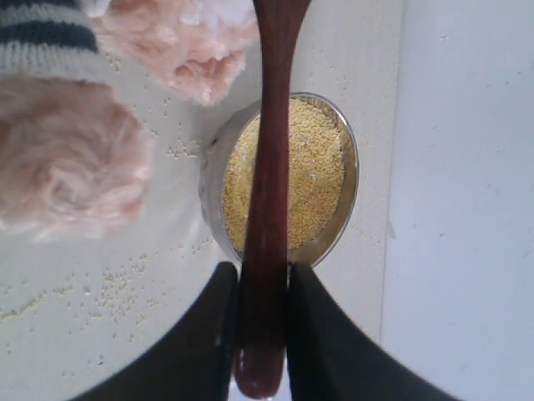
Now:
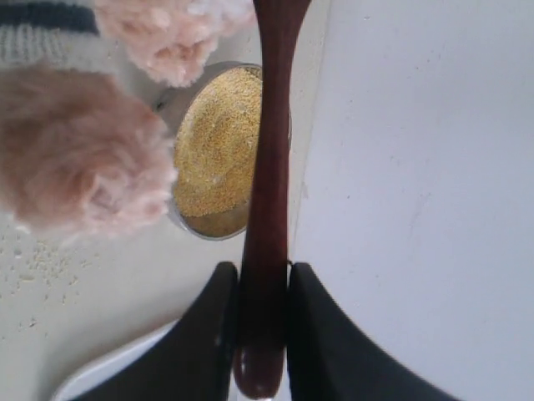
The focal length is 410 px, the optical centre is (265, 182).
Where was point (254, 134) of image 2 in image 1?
[317, 167]
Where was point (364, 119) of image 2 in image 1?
[451, 146]
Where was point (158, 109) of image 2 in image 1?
[211, 145]
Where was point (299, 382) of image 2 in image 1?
on the gripper
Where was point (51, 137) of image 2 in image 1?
[18, 137]
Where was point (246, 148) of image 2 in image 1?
[310, 181]
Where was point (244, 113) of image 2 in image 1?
[304, 144]
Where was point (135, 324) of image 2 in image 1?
hidden
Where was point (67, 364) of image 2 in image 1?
out of view
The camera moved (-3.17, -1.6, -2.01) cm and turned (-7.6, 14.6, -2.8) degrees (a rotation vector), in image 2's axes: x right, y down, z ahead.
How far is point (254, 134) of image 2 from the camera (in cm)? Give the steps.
Same point in image 1: (317, 167)
Lens distortion: small
Without the rotation = (317, 167) rotated by (7.6, -14.6, 2.8) degrees = (214, 112)
Shift in x = 214 - 254 = -40 px
Pixels from centre = 214 - 265 = -51 px
Depth = (focal length · move right - pixels from centre · move ahead) / shift = (410 · (-3.17) - (-51) · (-2.01)) / (-40) = (-1299.7 - 102.51) / (-40) = -1402.21 / (-40) = 35.1 cm
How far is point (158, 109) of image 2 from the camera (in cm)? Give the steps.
Same point in image 1: (211, 145)
Lens distortion: small
Without the rotation = (211, 145) rotated by (7.6, -14.6, 2.8) degrees = (99, 79)
Shift in x = 99 - 158 = -59 px
Pixels from centre = 99 - 265 = -166 px
Depth = (focal length · move right - pixels from centre · move ahead) / shift = (410 · (-3.17) - (-166) · (-2.01)) / (-59) = (-1299.7 - 333.66) / (-59) = -1633.36 / (-59) = 27.7 cm
